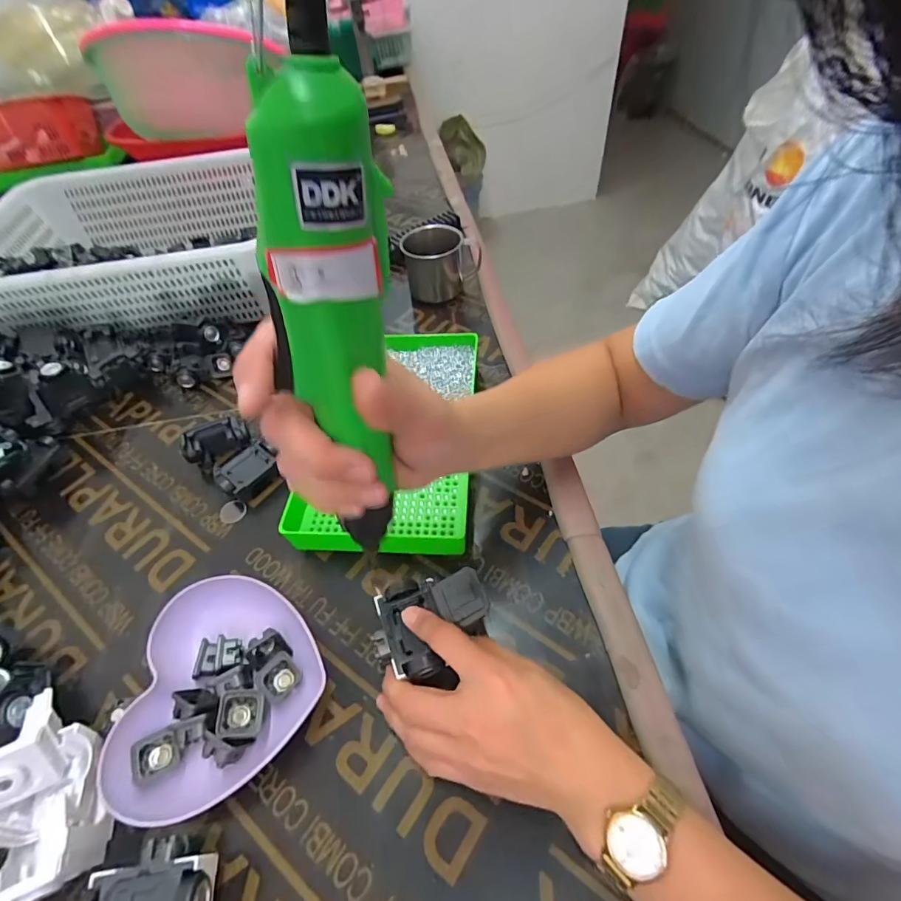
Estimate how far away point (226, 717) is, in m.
0.303
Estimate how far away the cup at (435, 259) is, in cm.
60.3
